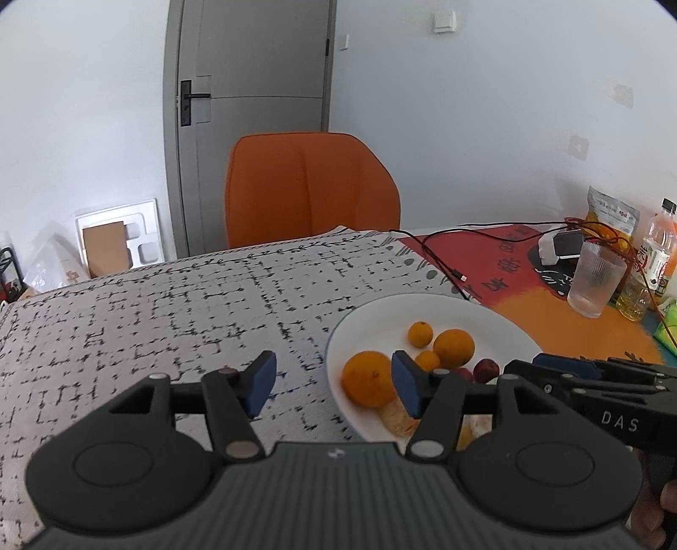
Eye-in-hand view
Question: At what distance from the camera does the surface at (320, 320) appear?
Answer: About 337 mm.

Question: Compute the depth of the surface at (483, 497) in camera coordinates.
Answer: About 42 mm.

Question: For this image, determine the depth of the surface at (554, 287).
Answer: About 454 mm.

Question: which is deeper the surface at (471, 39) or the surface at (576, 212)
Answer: The surface at (471, 39).

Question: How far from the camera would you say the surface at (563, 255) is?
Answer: About 506 mm.

